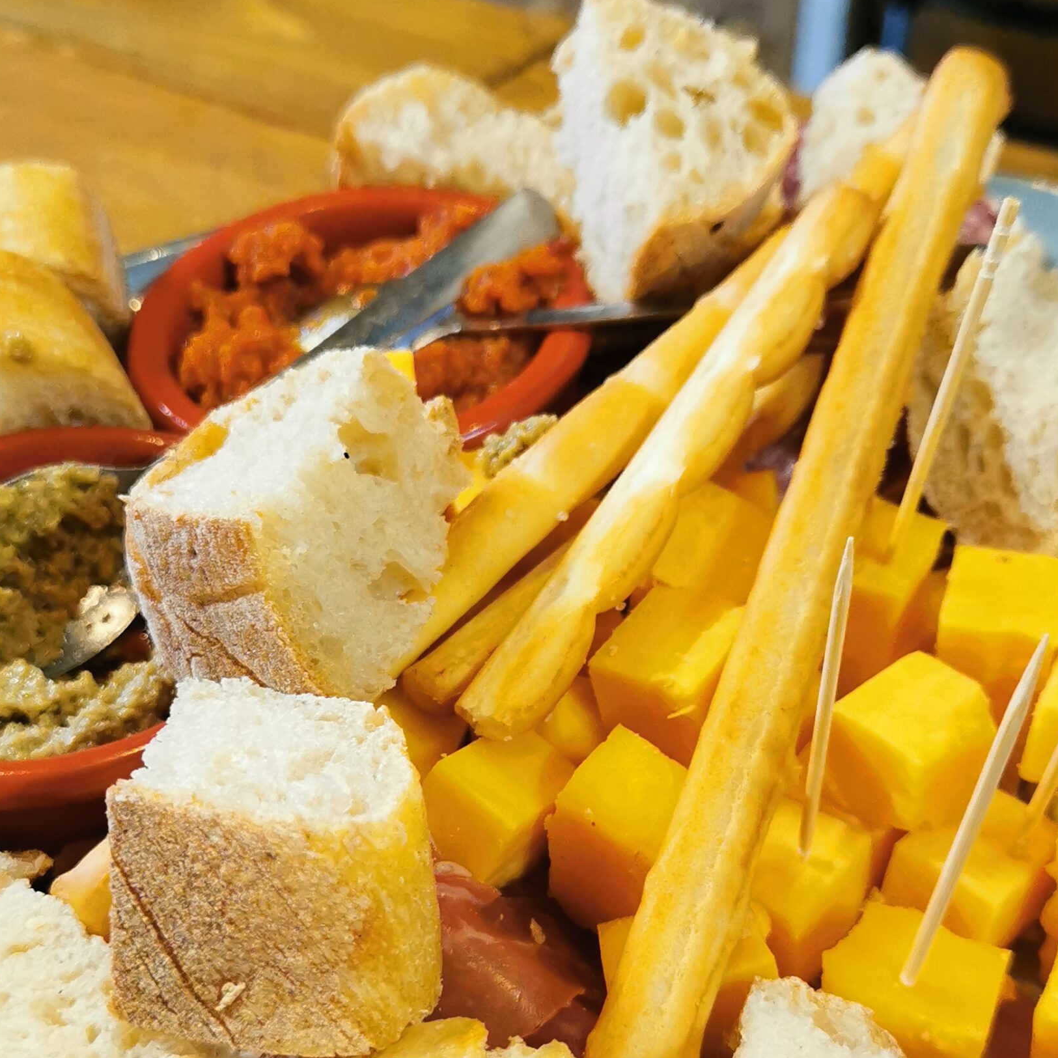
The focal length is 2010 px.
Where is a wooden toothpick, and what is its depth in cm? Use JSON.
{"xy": [954, 372], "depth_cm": 30.0}
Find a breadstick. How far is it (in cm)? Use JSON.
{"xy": [777, 657], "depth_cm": 29.1}
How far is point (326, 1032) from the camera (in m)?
0.245
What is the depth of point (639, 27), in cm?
36.9
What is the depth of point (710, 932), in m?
0.267
